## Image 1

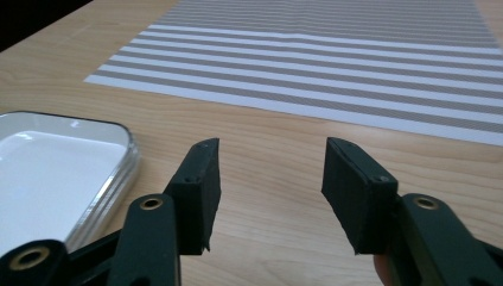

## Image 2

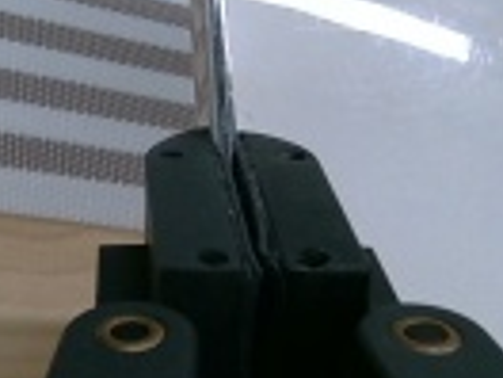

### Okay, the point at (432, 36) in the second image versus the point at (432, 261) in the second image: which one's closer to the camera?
That's the point at (432, 261) in the second image.

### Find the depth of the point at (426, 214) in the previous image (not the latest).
It's roughly 62 mm from the lens.

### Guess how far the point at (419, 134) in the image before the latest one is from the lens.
211 mm or so.

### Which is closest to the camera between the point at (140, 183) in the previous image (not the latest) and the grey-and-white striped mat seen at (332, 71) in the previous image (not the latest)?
The point at (140, 183) in the previous image (not the latest).

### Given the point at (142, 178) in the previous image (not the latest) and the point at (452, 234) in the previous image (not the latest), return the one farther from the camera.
The farther one is the point at (142, 178) in the previous image (not the latest).

